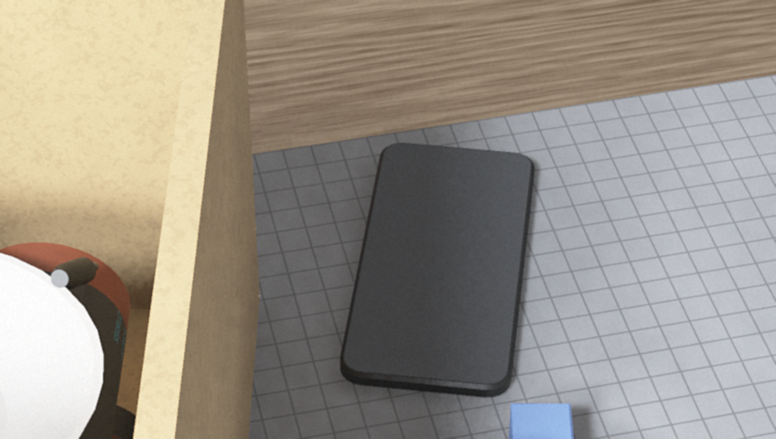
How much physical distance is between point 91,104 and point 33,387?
0.163 m

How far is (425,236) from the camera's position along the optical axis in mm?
937

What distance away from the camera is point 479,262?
3.035 ft

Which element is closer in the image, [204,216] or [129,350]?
[204,216]

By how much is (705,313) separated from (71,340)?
0.327 meters

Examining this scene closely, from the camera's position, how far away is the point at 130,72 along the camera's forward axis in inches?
32.15

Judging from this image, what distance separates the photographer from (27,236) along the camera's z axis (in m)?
0.880

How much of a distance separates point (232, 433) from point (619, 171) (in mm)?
288

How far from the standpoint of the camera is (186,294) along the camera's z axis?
61.2 cm

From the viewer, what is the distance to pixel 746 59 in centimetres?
209.8

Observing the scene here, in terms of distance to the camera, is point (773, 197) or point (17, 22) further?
point (773, 197)

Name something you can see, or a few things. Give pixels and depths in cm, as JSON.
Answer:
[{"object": "phone", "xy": [440, 272], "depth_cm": 92.0}]

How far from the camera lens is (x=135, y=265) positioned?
891 mm

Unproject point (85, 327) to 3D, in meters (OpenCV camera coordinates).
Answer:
(-0.105, 0.038, 0.705)

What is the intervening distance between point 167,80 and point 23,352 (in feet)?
0.494

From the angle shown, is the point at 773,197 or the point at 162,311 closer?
the point at 162,311

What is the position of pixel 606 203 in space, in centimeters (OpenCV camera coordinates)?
(10.3, -0.8, 96.6)

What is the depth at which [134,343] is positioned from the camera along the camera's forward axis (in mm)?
894
